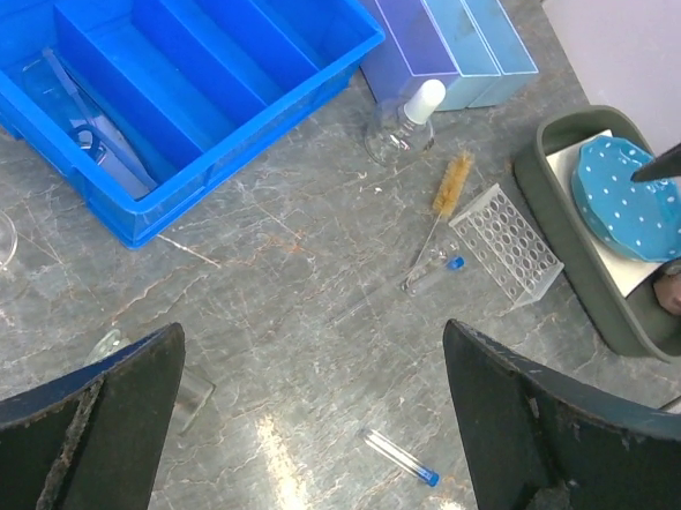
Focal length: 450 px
1. You're trying to reach the blue plastic bin at pixel [202, 80]. Move left or right?
For the blue plastic bin at pixel [202, 80], it's left.
